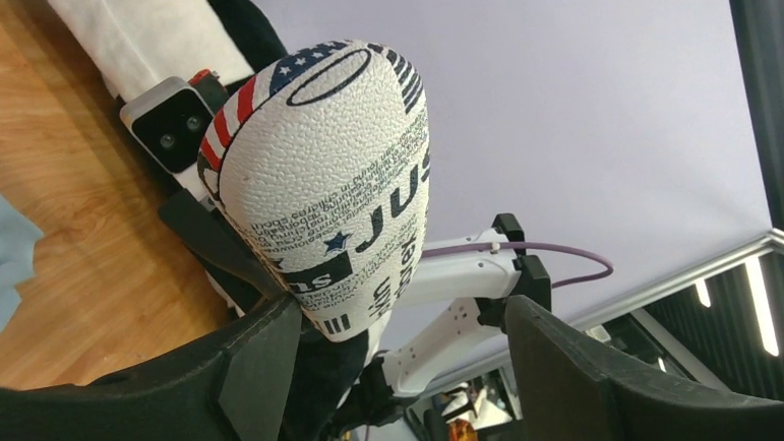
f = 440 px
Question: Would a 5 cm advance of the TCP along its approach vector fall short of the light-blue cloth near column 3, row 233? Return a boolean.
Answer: true

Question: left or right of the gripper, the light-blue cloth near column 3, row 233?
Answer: left

